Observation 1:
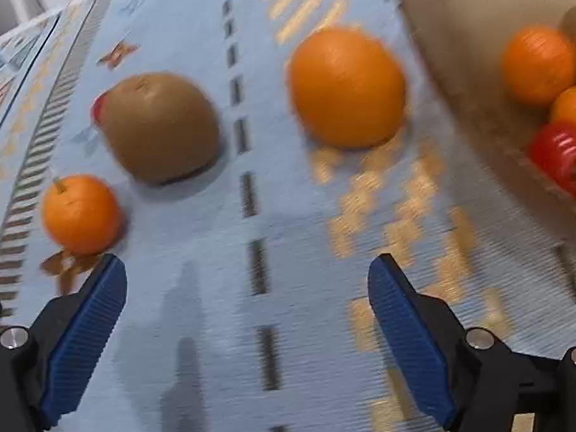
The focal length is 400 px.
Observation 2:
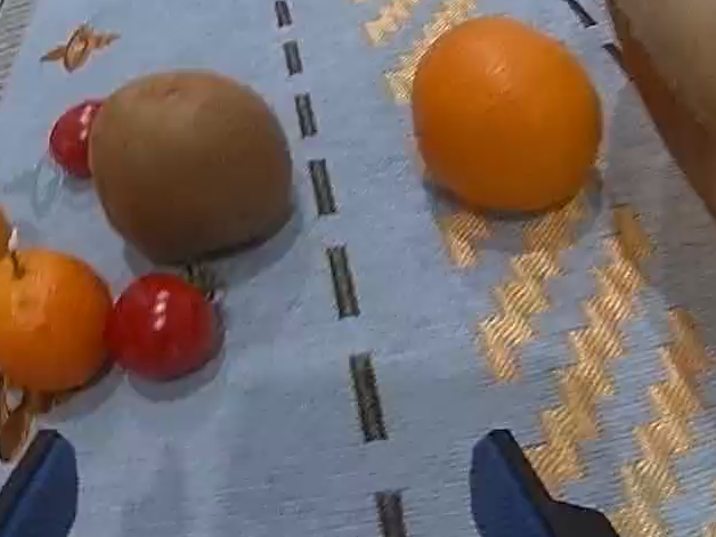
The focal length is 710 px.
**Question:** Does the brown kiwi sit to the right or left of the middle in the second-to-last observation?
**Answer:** Left

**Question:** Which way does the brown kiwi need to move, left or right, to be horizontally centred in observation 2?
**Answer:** Right

